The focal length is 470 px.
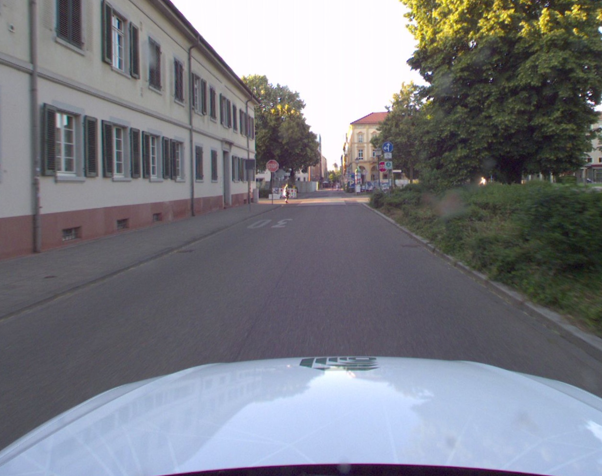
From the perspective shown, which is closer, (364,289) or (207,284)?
(364,289)

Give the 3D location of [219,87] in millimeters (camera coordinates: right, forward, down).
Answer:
(-4756, 27013, -8728)

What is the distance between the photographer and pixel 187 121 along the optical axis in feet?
70.1

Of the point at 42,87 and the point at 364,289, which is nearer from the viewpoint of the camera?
the point at 364,289

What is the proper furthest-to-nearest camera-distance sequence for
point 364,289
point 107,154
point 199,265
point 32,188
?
point 107,154, point 32,188, point 199,265, point 364,289

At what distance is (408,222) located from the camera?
15806 millimetres

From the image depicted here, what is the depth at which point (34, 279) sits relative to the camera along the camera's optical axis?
8.49 meters

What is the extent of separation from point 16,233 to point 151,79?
8929 mm

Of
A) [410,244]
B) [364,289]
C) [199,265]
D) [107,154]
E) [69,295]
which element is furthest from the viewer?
[107,154]

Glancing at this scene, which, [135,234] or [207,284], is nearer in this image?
[207,284]

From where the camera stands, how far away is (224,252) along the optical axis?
11.8m

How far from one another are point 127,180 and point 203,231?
114 inches

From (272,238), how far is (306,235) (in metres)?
1.03

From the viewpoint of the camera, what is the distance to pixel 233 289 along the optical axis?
7.28m

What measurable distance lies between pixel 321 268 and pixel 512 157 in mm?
21932

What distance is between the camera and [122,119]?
14.9m

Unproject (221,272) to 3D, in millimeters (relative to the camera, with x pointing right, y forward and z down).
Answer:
(-1433, 8839, 595)

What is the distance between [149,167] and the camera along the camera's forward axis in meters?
17.0

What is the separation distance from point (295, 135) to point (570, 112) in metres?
31.7

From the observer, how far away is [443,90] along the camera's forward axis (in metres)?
24.6

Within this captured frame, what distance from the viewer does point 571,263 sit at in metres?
5.58

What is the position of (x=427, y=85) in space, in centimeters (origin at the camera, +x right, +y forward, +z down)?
(750, 2646, -890)

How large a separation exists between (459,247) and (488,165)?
16.6 meters
